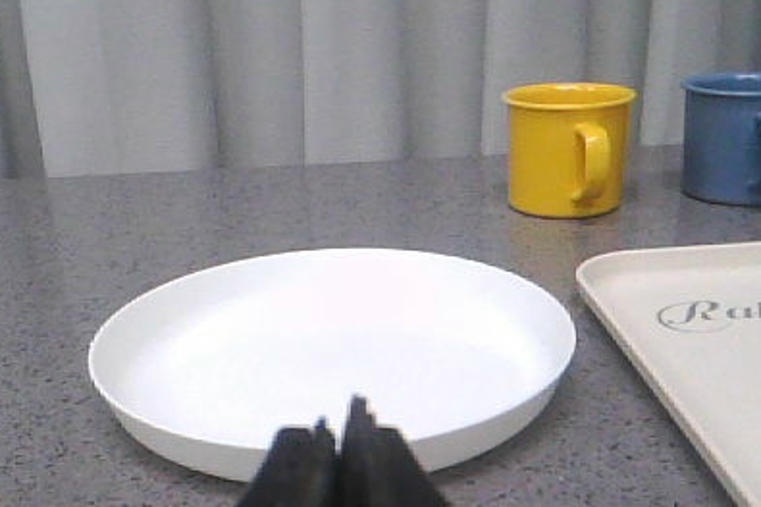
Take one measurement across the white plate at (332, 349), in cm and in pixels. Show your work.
Real span: about 17.7 cm
Edges: (89, 375), (574, 350)
Apparent span = sqrt((574 - 89)^2 + (375 - 350)^2) = 486 px
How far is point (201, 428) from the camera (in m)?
0.34
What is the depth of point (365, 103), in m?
0.72
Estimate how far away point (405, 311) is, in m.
0.44
